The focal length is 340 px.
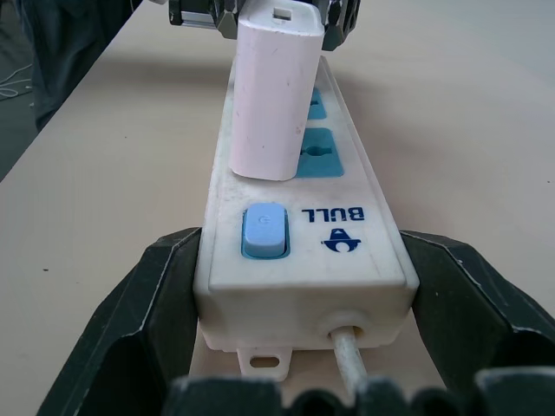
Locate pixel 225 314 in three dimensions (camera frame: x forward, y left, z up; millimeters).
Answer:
(84, 12, -26)

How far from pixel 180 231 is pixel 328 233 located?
4.0cm

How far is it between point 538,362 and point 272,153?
76mm

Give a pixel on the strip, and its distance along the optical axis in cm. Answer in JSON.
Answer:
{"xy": [298, 252], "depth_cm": 8.8}

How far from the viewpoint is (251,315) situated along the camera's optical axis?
0.279 feet

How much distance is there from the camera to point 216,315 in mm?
84

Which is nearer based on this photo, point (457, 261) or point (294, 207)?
point (457, 261)

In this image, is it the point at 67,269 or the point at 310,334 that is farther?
the point at 67,269

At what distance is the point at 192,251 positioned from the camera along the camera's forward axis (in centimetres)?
8.8

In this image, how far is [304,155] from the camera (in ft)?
0.39

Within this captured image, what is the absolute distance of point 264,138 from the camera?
0.10 meters

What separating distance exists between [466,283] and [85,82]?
0.25 metres

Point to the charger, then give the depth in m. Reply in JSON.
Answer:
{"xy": [273, 96], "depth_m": 0.091}

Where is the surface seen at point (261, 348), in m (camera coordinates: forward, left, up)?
(0.094, 0.003, -0.039)

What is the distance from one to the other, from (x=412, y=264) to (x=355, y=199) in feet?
0.08

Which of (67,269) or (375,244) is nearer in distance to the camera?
(375,244)

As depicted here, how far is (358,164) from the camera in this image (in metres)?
0.12

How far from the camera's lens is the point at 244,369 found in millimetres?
99

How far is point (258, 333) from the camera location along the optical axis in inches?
3.51
